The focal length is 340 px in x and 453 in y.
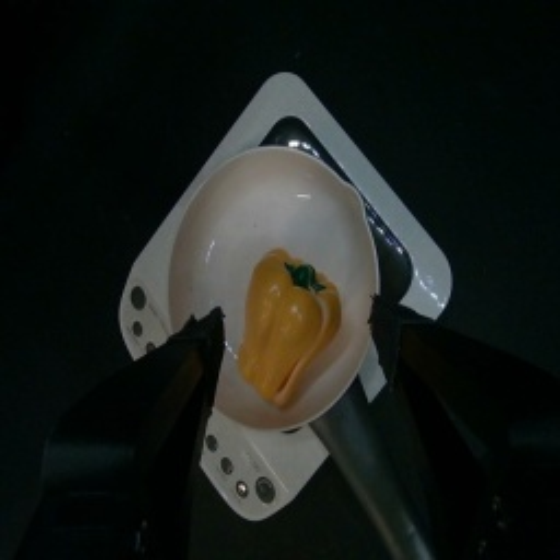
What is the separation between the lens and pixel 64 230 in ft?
0.902

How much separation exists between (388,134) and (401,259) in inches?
2.70

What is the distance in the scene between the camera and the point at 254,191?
22.1 centimetres

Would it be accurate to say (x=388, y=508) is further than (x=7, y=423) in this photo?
No

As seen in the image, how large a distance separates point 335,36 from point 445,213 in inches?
4.83

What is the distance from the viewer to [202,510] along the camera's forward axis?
0.248m

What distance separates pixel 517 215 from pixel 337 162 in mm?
120

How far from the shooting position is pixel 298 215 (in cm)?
21.9

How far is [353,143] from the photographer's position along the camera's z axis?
8.87 inches

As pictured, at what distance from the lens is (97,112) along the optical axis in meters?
0.277

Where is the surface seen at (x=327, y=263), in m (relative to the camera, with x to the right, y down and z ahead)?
(0.028, -0.007, 0.213)

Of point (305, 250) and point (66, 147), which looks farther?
point (66, 147)

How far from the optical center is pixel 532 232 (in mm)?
220

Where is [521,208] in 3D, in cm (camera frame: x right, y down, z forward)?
(15.6, -3.4, 22.2)

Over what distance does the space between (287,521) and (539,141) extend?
255mm

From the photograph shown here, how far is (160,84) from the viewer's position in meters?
0.269

